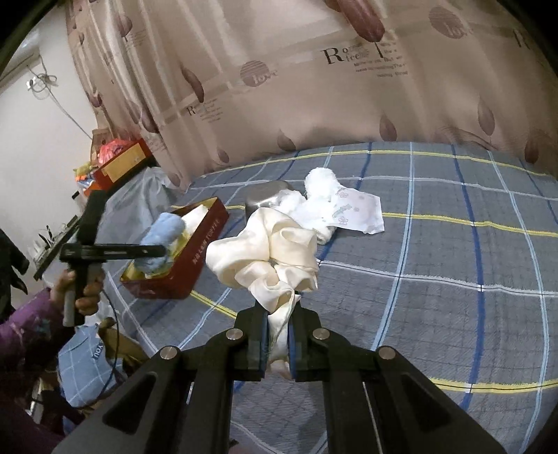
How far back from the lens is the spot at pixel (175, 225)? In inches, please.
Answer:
13.3 in.
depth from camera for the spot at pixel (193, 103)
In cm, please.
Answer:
62.7 cm.
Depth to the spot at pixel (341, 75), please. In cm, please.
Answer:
37.7 cm.
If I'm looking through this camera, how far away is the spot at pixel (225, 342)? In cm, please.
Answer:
6.9 cm.
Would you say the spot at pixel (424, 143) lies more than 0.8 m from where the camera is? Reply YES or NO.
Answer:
NO.
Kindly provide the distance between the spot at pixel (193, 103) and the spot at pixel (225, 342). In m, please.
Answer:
0.815 m.
